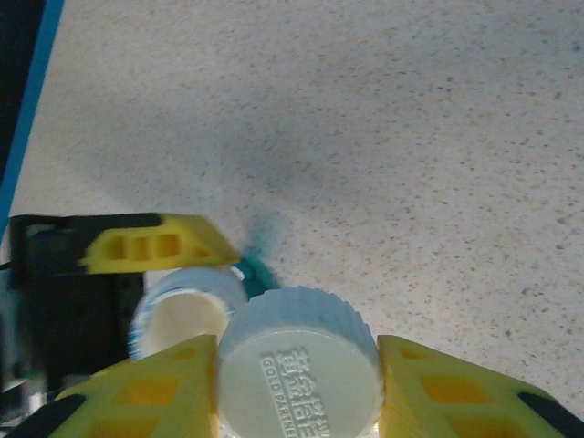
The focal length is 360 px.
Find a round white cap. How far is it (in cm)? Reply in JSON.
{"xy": [298, 369], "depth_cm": 7.6}
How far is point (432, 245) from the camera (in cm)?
27.4
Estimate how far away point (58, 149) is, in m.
0.54
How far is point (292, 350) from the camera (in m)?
0.08
